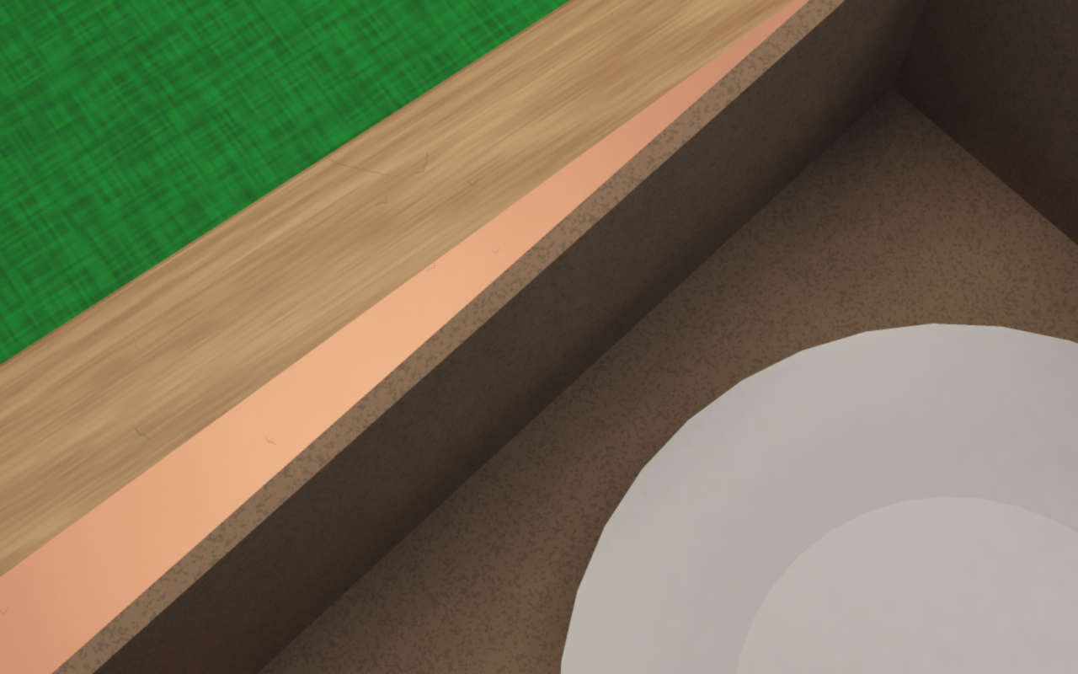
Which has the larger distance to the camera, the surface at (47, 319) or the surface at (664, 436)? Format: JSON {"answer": "surface at (47, 319)"}
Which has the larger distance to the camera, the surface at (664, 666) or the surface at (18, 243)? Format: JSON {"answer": "surface at (18, 243)"}
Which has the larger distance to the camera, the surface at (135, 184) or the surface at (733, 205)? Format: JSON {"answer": "surface at (135, 184)"}
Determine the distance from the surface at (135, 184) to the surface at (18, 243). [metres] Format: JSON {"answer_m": 0.102}
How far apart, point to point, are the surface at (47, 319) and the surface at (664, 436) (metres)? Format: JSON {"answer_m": 0.840}
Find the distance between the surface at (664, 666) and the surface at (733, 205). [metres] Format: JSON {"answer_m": 0.149}
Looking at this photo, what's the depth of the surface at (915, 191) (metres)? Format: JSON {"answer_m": 0.558}
